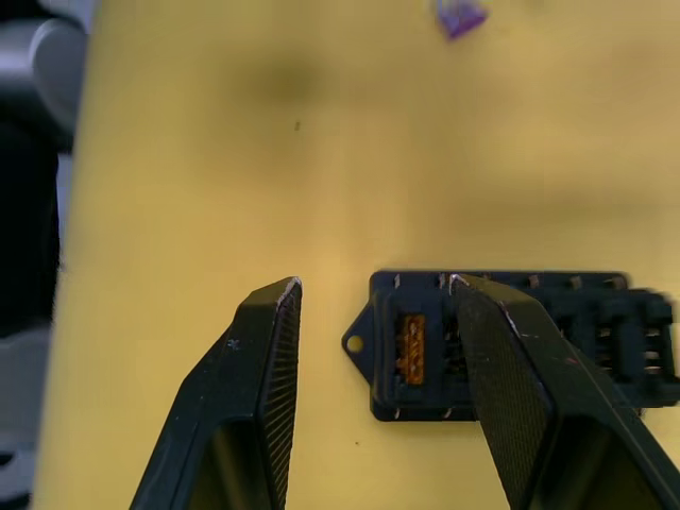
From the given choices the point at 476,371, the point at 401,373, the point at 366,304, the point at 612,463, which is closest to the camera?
the point at 612,463

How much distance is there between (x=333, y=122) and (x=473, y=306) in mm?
100

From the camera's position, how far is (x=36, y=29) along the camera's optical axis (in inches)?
10.87

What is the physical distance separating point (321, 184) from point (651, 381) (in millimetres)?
121

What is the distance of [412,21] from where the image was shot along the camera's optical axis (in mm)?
170

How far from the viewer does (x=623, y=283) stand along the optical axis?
0.14 meters

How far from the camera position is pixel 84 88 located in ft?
0.53

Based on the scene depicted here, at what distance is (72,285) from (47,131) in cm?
21.4

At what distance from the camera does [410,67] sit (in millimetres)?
167

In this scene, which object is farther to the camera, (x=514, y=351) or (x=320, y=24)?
(x=320, y=24)

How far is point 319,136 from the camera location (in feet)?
0.52

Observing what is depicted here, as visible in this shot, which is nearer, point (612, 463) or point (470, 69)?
point (612, 463)

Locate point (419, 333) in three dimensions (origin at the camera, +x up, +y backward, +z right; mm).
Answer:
(-24, -124, 23)

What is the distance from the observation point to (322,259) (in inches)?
6.00

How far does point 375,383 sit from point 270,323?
0.215 feet

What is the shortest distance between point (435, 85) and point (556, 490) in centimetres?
14.5

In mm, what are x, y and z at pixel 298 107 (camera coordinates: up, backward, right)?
(55, -161, -16)

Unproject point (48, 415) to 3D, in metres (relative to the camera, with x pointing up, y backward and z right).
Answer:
(-0.056, -0.142, -0.100)

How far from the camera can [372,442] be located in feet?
0.44

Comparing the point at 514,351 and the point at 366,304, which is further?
the point at 366,304

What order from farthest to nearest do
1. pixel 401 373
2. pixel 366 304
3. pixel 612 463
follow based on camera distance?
pixel 366 304, pixel 401 373, pixel 612 463

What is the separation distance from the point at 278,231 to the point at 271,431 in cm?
9.6

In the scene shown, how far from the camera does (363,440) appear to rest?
0.14m
